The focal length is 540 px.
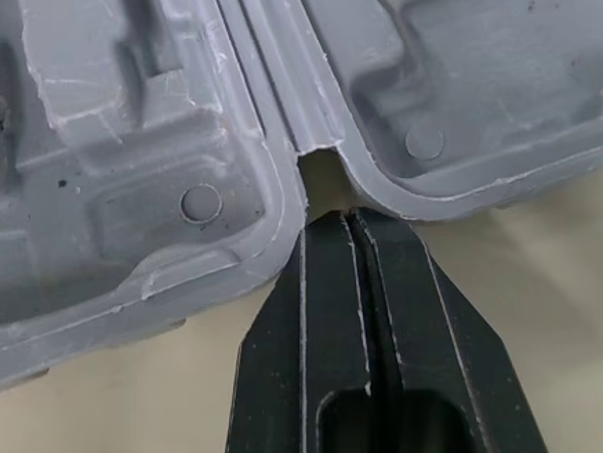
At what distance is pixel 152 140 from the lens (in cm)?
10.7

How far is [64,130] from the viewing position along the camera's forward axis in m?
0.103

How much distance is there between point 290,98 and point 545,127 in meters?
0.053

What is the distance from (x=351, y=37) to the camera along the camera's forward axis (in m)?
0.103

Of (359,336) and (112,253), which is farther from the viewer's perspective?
(112,253)

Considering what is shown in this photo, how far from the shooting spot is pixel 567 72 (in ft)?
0.375

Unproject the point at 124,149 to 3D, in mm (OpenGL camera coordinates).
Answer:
(-36, 15, -107)

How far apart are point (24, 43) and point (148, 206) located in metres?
0.041

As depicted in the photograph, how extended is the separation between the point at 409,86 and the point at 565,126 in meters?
0.032

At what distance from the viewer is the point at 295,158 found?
0.303 feet

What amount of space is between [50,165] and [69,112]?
0.052 feet

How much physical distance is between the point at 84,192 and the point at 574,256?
0.104m

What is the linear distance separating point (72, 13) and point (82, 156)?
3.0cm

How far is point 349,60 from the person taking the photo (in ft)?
0.332

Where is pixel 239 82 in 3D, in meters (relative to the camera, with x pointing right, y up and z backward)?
(-0.012, 0.027, -0.098)

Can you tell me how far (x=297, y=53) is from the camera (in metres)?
0.098

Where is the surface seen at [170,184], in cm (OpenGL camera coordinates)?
(-2.7, 0.9, -11.0)

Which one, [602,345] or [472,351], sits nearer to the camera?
[472,351]

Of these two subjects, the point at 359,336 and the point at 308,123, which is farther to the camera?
the point at 308,123

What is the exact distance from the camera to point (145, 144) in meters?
0.107

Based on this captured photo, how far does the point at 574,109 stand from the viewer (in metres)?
0.110
